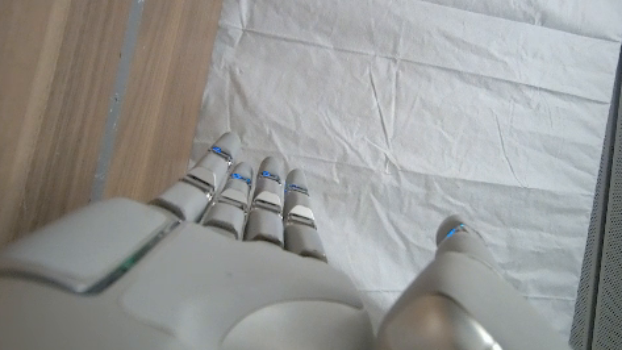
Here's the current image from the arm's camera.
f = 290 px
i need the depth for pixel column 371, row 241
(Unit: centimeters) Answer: That's 53.9 cm.
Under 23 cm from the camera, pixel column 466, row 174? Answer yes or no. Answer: No
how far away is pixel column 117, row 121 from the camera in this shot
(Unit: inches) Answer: 10.0 in, roughly.
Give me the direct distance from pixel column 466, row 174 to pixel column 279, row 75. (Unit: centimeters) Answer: Estimated: 40.0 cm.
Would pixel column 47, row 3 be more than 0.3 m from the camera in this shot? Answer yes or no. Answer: No
